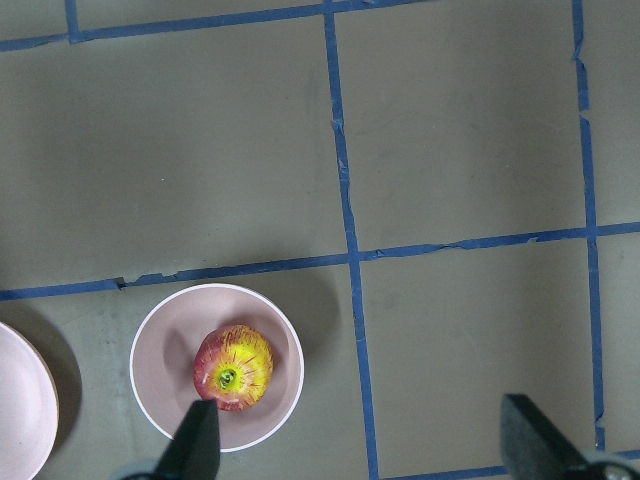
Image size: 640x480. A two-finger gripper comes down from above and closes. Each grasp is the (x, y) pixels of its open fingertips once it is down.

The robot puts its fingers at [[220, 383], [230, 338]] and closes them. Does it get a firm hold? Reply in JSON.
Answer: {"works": false, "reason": "finger_hits_object"}

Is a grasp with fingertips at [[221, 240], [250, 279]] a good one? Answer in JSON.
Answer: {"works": false, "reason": "finger_hits_object"}

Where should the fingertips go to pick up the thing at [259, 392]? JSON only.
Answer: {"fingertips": [[219, 402], [230, 319]]}

